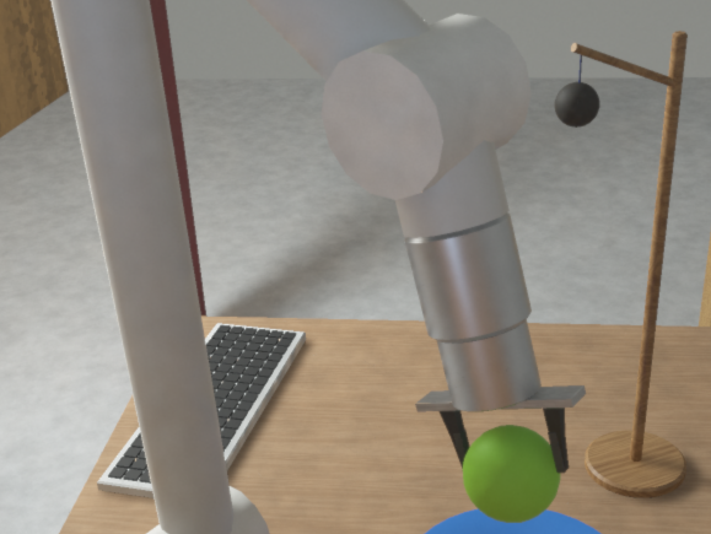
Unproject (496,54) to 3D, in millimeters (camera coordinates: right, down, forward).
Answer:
(79, -119, 599)

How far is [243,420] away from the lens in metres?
1.277

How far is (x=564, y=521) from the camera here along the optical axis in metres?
1.090

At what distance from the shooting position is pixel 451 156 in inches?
22.55

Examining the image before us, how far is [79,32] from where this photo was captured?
71.0 centimetres

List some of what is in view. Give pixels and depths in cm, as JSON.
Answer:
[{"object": "ball", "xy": [577, 104], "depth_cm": 93.2}]

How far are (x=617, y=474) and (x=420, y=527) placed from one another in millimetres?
227

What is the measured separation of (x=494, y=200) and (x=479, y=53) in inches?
3.21

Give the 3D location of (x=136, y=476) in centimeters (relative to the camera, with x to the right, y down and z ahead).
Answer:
(-24.4, 23.4, 118.5)

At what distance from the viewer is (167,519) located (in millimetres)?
890

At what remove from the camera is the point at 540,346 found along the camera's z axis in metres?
1.421

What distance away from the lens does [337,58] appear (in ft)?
1.954

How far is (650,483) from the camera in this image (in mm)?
1138
